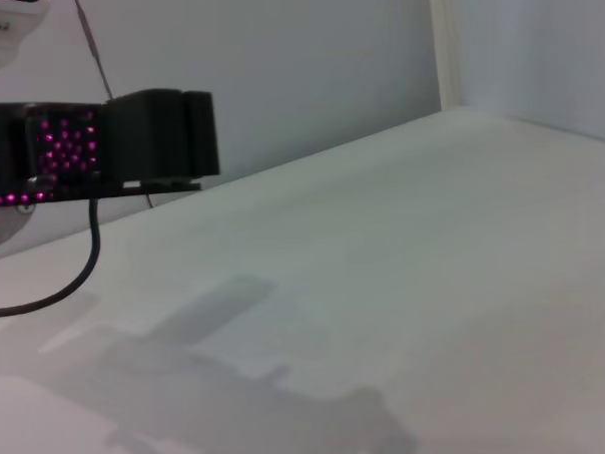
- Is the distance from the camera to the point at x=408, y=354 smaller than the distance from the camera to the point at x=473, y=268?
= Yes.
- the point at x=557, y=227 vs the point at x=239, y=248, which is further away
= point at x=239, y=248
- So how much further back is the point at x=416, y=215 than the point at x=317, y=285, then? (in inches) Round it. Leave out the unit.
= 3
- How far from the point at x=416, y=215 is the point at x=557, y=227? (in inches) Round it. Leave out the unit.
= 5
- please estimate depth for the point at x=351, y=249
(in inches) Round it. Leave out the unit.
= 19
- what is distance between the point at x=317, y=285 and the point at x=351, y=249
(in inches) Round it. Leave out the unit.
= 2
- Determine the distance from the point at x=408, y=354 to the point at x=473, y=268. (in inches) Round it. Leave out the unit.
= 4
